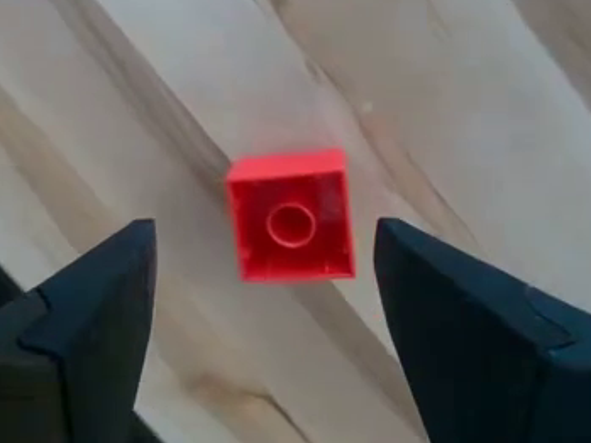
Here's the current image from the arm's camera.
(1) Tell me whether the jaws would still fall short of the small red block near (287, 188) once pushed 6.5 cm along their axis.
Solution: No
